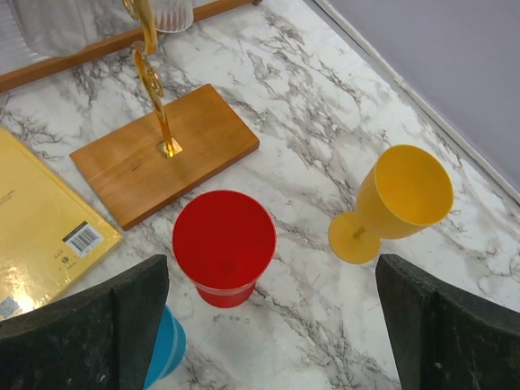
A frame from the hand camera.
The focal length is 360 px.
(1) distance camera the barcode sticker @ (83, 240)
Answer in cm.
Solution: 41 centimetres from the camera.
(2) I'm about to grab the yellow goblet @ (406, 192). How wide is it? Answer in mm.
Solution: That'd be about 71 millimetres.
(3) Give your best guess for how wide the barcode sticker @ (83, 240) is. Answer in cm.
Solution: 3 centimetres, roughly.
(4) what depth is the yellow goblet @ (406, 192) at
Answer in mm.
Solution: The camera is 384 millimetres from the yellow goblet @ (406, 192).
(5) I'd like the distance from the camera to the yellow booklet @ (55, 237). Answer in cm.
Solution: 40 centimetres, roughly.
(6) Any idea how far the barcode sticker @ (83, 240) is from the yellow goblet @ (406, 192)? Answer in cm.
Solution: I get 37 centimetres.
